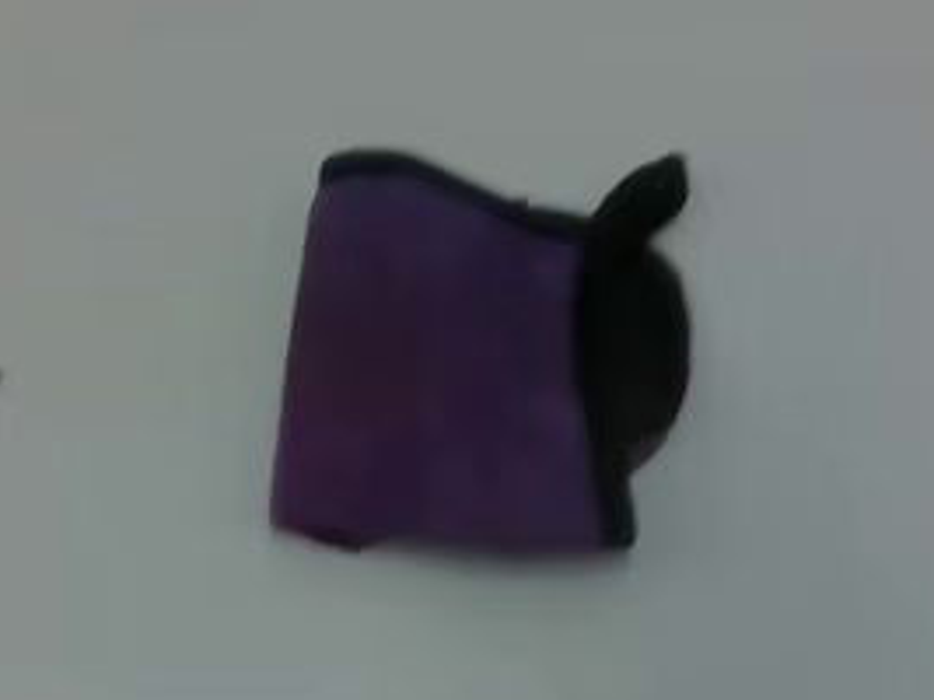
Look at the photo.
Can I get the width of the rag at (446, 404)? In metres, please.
Approx. 0.114 metres.
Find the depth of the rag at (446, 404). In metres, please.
Approx. 0.562 metres.
